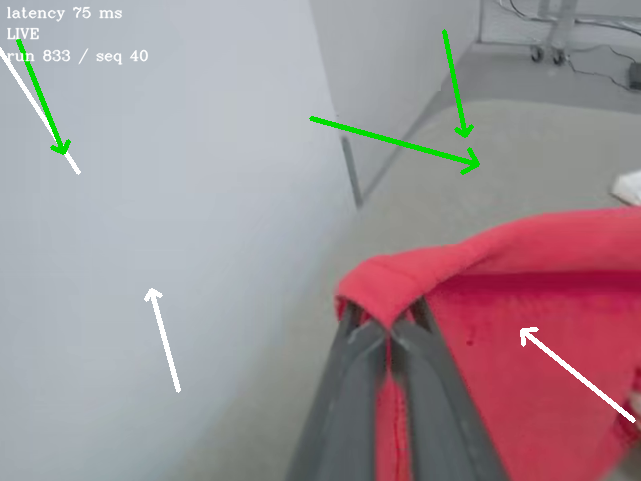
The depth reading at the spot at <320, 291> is 32.7 centimetres.
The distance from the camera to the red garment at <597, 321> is 22.9 centimetres.
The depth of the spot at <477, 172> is 38.0 centimetres.
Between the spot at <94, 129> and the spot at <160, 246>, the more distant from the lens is the spot at <160, 246>.
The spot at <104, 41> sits 24.0 centimetres from the camera.
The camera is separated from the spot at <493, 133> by 41.9 centimetres.
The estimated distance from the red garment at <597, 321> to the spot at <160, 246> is 31.1 centimetres.
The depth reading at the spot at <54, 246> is 26.1 centimetres.
